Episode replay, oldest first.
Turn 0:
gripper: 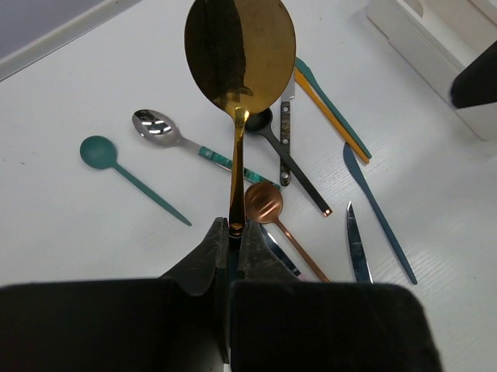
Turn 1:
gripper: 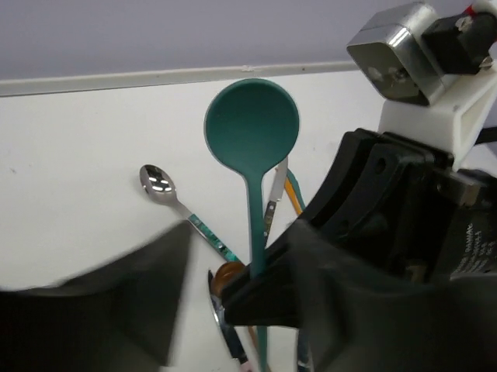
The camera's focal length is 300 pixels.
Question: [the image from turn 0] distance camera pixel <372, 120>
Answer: Around 400 mm.

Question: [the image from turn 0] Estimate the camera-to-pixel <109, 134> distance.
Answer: It's roughly 405 mm from the lens.

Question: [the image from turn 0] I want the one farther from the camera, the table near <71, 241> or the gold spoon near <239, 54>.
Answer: The table, it's more distant.

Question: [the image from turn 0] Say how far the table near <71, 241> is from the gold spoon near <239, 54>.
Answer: About 352 mm.

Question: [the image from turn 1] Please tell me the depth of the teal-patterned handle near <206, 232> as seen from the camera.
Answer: 417 mm from the camera.

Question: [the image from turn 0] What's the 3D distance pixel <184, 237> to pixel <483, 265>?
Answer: They're about 353 mm apart.

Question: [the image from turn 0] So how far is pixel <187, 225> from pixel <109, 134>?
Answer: Looks like 166 mm.

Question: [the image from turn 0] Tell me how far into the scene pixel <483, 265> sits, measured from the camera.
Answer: That's 349 mm.

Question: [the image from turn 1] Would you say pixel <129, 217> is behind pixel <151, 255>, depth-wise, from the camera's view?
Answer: yes

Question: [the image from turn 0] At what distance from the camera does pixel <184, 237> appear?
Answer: 368 mm, roughly.

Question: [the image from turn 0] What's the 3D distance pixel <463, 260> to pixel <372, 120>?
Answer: It's about 202 mm.

